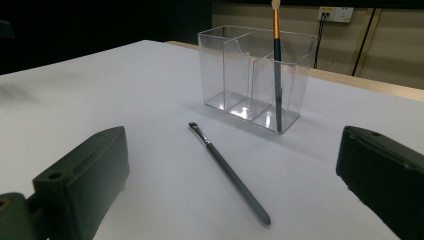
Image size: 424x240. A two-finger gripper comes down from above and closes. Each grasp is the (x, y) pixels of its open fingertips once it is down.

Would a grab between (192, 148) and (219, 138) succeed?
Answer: Yes

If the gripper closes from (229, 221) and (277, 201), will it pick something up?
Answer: No

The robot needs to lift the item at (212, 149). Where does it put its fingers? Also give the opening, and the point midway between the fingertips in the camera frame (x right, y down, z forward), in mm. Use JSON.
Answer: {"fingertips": [[207, 167], [232, 156]], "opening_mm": 29, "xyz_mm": [9, 43, 220]}

